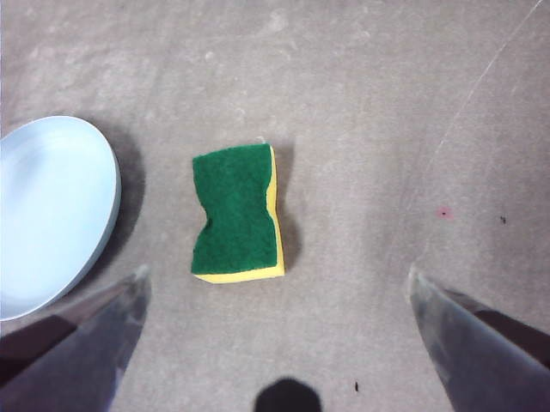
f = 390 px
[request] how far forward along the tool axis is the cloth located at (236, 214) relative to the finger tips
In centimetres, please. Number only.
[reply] 14.9
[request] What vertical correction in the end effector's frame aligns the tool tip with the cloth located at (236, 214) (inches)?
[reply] down 1.5
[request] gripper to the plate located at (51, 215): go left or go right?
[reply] left
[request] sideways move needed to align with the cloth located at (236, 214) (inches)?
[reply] left 1.3
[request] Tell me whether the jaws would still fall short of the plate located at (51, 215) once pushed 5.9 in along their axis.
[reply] yes
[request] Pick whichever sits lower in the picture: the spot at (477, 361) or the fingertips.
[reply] the spot at (477, 361)
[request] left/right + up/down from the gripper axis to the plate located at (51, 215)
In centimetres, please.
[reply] left 22.0, then down 7.3
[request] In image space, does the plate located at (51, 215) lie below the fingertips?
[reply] no
